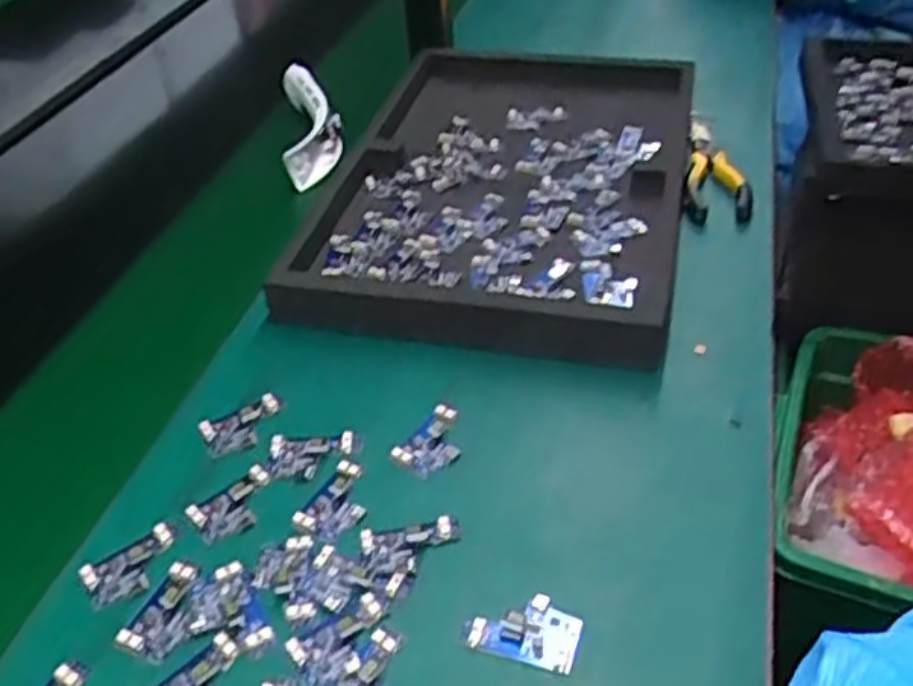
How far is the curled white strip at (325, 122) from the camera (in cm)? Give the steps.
Edge pixels: (302, 64), (301, 193)
True span ≈ 13.1 cm
Span in the image = √((302 - 301)² + (193 - 64)²) = 129 px
Focal length ≈ 890 px
Distance from the camera = focal length × true span / span in the image = 890 × 13.1 / 129 = 90.4 cm
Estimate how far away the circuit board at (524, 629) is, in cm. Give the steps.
Edge pixels: (468, 623), (576, 655)
True span ≈ 5.9 cm
Span in the image = √((576 - 468)² + (655 - 623)²) = 113 px
Distance from the camera = focal length × true span / span in the image = 890 × 5.9 / 113 = 46.5 cm
